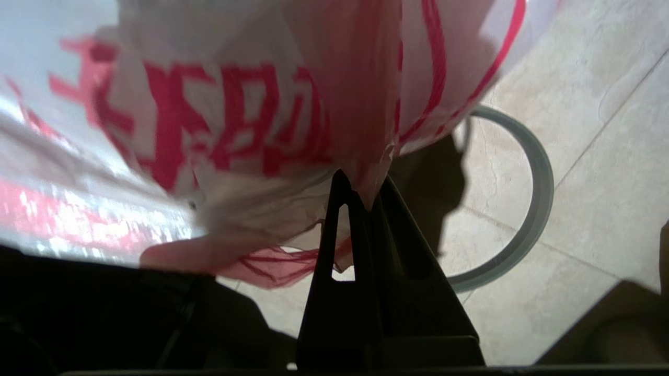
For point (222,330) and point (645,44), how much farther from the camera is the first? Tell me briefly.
Just about 98 millimeters.

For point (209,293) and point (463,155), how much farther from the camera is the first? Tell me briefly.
Just about 73 millimeters.

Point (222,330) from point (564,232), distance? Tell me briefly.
Around 463 millimeters.

